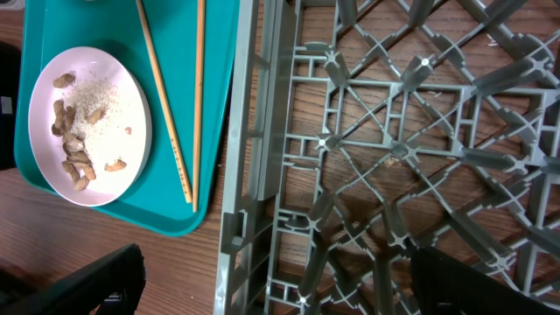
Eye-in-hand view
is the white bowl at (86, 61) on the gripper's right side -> no
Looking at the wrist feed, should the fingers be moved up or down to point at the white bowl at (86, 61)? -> up
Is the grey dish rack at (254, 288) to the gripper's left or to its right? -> left
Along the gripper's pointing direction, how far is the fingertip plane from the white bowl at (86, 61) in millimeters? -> 283
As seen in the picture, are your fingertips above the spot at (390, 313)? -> yes
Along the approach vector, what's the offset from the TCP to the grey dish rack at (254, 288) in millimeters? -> 109
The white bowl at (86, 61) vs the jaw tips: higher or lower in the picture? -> higher
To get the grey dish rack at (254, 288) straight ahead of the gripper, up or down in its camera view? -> down
